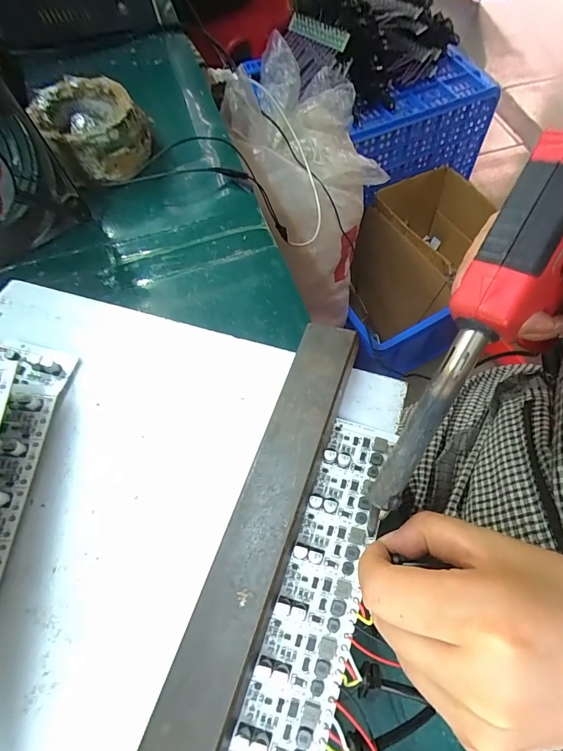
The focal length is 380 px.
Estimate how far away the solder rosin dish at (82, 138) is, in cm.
31.5
